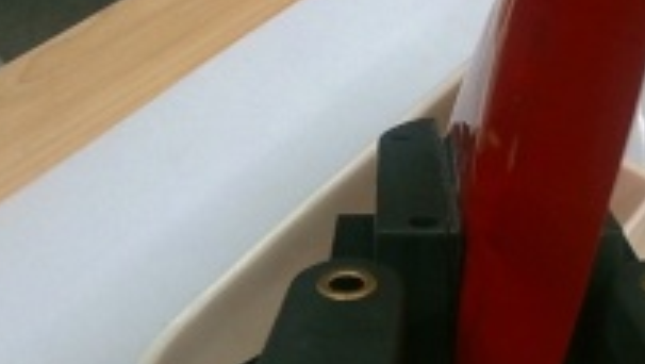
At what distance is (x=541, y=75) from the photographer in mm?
60

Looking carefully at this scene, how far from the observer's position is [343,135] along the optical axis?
0.877 ft

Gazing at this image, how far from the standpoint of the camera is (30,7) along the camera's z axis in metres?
1.466

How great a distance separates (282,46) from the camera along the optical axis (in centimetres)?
30.6

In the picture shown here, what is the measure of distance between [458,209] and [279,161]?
182mm

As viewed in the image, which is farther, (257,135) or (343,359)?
(257,135)

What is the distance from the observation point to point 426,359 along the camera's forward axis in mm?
81

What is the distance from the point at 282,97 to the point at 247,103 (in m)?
0.014

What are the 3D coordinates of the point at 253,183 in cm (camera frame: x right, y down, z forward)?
(-2.4, 0.1, 25.6)

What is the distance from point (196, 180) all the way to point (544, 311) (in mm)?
202

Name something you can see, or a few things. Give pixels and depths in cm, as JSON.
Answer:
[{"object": "red bag", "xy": [553, 100], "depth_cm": 6.0}]

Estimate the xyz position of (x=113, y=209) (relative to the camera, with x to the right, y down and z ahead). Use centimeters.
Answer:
(-7.2, 1.0, 25.5)

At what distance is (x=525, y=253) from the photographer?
2.66 inches

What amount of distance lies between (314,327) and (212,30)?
28.8 centimetres

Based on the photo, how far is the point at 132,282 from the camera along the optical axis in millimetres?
234

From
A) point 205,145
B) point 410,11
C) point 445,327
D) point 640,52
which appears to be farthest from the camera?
point 410,11

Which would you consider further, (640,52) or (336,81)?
(336,81)

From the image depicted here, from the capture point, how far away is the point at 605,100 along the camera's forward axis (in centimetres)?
5.8
